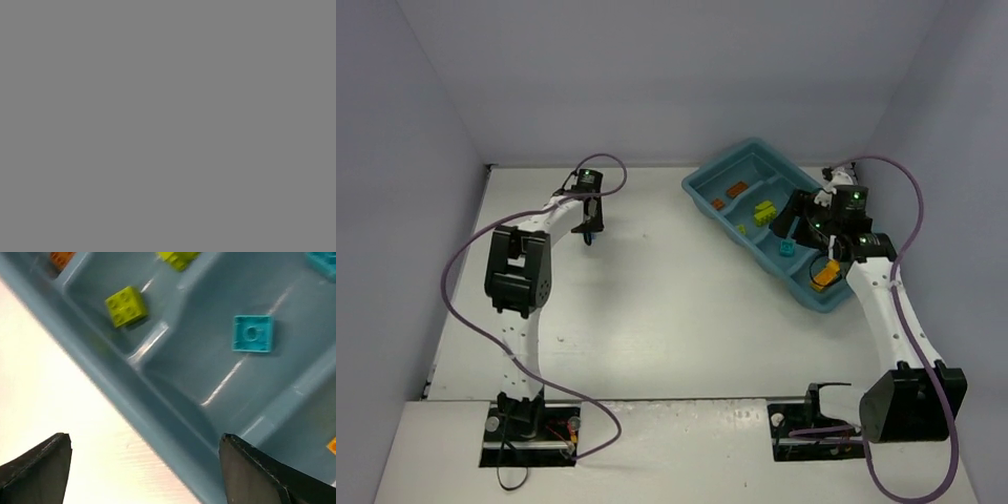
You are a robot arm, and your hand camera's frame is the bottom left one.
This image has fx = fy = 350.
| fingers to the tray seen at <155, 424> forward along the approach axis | 3 in. |
